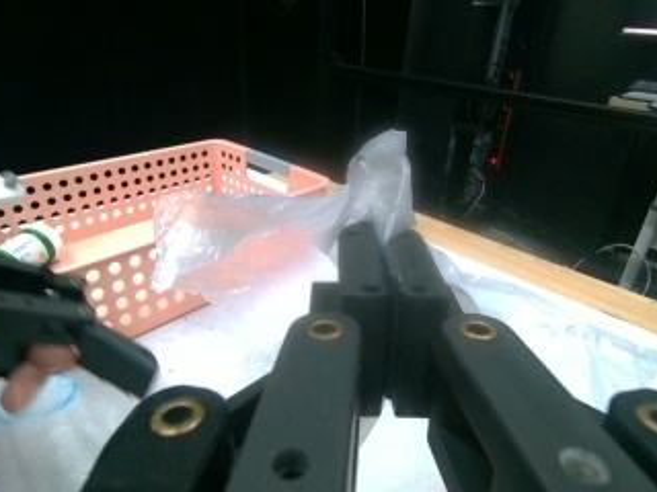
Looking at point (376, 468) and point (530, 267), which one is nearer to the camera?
point (376, 468)

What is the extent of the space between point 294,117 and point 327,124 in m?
0.120

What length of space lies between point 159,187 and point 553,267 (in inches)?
18.43

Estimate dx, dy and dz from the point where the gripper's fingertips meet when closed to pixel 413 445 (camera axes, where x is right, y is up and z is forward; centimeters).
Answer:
(4.0, -11.5, 15.7)

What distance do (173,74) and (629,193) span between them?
1.489 metres

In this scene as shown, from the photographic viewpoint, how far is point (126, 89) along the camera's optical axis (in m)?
1.072

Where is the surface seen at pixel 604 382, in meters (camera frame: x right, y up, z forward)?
(0.197, -0.097, 0.311)

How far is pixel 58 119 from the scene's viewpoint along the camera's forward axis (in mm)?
972

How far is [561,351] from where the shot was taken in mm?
335

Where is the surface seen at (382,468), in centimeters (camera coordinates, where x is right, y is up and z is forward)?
(3.1, -12.9, 25.6)

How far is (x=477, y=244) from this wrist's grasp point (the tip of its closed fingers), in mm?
456

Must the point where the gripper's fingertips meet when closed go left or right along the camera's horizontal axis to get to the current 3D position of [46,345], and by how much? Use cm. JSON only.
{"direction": "left", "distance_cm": 13.9}

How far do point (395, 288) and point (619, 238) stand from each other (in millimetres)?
1790

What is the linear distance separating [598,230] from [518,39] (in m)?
0.814

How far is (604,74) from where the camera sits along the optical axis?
154.9cm

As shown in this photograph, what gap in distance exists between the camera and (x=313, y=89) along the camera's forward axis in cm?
150.5

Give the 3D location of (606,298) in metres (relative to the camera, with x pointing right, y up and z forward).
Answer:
(0.283, -0.053, 0.444)

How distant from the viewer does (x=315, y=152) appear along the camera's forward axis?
1585 mm

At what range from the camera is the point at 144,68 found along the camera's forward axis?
43.04 inches

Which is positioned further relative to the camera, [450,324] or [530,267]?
[530,267]

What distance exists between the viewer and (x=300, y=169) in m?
0.471

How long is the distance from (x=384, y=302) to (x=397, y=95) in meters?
1.572

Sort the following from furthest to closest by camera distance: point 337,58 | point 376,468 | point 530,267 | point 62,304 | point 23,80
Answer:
point 337,58 > point 23,80 > point 530,267 > point 376,468 > point 62,304

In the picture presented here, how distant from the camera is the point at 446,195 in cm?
194.5

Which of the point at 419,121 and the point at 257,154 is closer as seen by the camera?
the point at 257,154

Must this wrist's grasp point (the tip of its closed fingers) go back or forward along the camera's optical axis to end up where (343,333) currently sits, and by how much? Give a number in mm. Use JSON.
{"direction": "back", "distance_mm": 41}

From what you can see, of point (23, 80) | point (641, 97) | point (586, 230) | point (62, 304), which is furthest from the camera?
point (586, 230)
